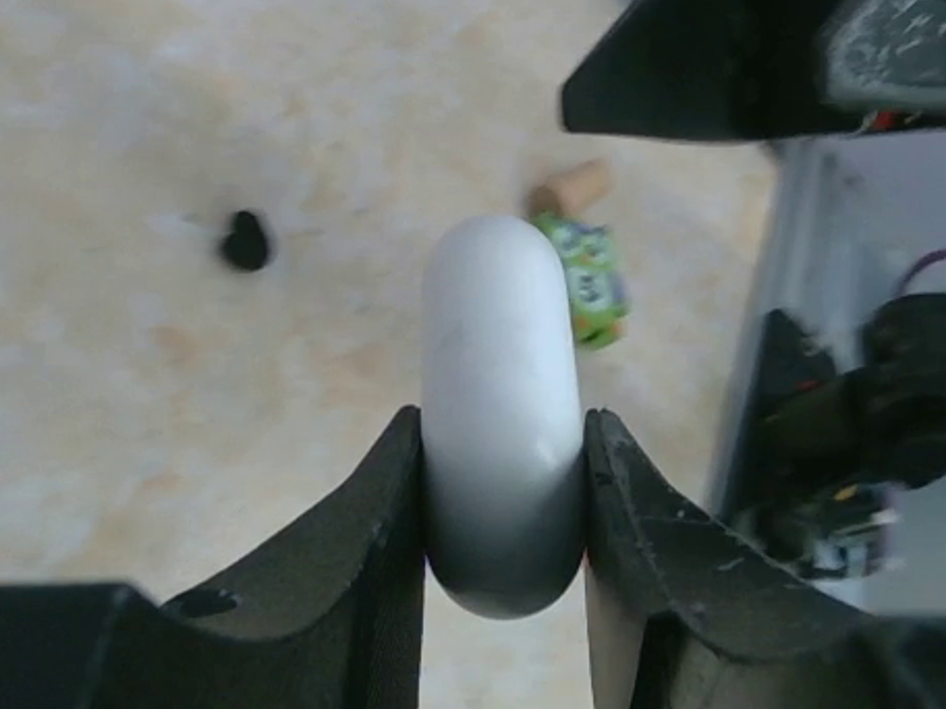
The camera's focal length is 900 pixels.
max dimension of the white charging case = 6.2 cm
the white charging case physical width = 2.3 cm
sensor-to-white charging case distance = 13.2 cm
